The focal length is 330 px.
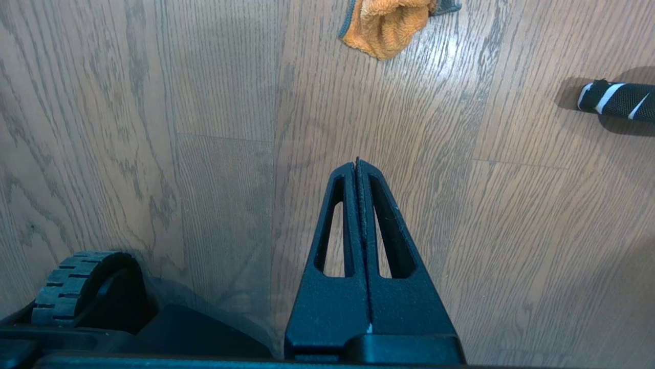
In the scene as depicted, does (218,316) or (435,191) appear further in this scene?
(218,316)

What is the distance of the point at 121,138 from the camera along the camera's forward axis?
1.383ft

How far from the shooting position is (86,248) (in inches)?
19.16

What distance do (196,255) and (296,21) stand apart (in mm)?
343

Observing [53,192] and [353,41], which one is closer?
[353,41]

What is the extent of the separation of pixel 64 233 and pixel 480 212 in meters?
0.58

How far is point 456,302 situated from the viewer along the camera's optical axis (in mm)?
486

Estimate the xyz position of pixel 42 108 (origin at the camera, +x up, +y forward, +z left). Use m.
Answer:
(0.099, 0.410, 0.356)

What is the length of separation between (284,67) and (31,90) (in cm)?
31.3

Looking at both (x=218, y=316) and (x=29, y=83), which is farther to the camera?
(x=218, y=316)

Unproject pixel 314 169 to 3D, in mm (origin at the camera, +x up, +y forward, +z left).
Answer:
(23, 424, 18)

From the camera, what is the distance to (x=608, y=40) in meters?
0.35

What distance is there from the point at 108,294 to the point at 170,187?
0.15 m

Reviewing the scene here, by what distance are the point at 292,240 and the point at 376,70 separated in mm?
249

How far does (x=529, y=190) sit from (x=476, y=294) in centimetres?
16.8

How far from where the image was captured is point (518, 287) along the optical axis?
1.550 ft

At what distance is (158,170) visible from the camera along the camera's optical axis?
0.44 meters

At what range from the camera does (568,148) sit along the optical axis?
397 mm

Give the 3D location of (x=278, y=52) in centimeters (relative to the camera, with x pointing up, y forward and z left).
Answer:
(15.3, 37.4, 5.7)

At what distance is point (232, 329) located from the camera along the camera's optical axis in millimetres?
478

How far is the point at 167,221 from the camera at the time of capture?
463 mm
